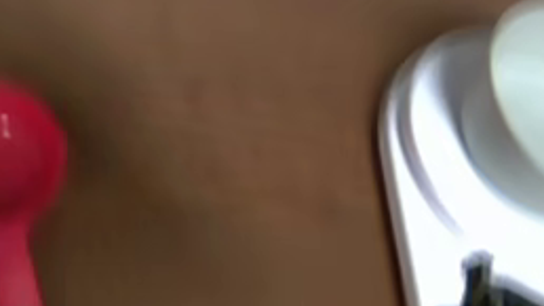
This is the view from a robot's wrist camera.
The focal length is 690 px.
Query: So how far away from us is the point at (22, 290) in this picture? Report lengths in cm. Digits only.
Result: 28.5
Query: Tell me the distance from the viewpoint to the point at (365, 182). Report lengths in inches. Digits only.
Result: 15.6
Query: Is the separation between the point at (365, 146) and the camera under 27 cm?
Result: No
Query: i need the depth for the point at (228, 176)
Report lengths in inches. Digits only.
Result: 14.4
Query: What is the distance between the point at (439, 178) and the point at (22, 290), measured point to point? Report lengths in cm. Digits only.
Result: 20.9
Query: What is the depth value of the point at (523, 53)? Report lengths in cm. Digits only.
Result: 39.8
